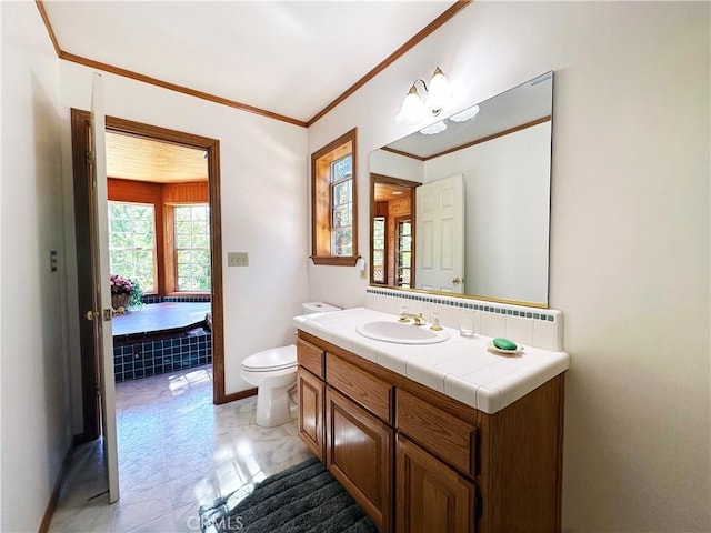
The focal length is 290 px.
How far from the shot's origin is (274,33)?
63.4 inches

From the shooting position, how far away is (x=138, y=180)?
4.59 m

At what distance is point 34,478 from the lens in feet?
3.90

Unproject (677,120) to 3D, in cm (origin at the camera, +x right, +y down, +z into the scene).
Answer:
(95, -43, 87)

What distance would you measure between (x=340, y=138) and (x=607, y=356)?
2.06 meters

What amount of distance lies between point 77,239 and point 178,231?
334 cm

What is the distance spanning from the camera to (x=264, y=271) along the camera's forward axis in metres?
2.54

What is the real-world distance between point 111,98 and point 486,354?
2.65m

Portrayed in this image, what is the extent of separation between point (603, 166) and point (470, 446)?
102 cm

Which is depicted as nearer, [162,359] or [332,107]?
[332,107]

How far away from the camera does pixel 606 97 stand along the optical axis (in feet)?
3.27

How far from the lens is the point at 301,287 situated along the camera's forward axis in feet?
9.03

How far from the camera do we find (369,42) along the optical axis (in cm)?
169

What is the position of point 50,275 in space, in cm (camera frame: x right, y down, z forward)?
(-159, 5, 153)

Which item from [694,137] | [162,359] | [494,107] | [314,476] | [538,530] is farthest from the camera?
[162,359]

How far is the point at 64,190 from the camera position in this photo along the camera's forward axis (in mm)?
1818

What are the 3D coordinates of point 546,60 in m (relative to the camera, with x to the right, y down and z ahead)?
(0.74, -0.80, 1.14)

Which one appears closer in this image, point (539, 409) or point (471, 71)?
point (539, 409)

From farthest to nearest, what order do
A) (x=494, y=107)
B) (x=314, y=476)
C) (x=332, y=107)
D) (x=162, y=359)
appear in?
(x=162, y=359) > (x=332, y=107) > (x=314, y=476) > (x=494, y=107)

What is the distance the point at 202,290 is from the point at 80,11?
407 centimetres

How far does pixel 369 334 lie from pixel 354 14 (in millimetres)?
1593

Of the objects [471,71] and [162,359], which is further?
[162,359]

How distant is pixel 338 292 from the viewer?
2365 millimetres
